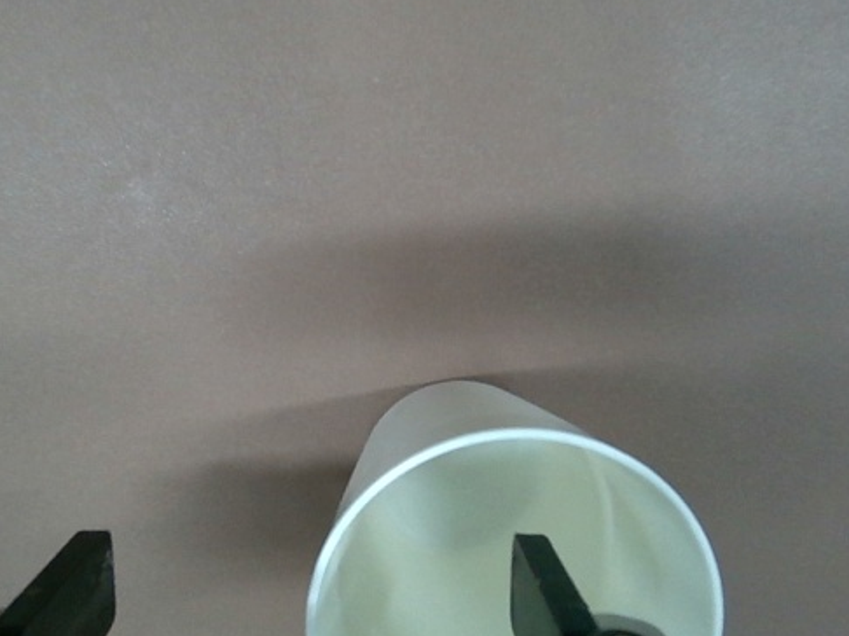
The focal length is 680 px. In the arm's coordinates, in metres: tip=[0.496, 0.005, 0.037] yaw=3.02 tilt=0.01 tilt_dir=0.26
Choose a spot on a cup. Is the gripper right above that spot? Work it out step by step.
Cup: pixel (467, 465)
Spot straight below the gripper: (312, 571)
Error right in the image ≈ 0.044 m
Error up in the image ≈ 0.011 m
Image right, in the arm's axes = (cos(yaw), sin(yaw)) = (cos(3.02), sin(3.02)) = (-0.993, 0.121)
Image up, in the arm's axes = (-sin(yaw), cos(yaw)) = (-0.121, -0.993)
Move = error right × image right + error up × image up = 0.044 × (-0.993, 0.121) + 0.011 × (-0.121, -0.993) = (-0.045, -0.006) m
New position = tip + move = (0.496, 0.005) + (-0.045, -0.006) = (0.451, -0.001) m
Length of the move = √((-0.045)² + (-0.006)²) = 0.045 m
Lined up (within 0.02 m)? 0.045 ≥ 0.02, so no
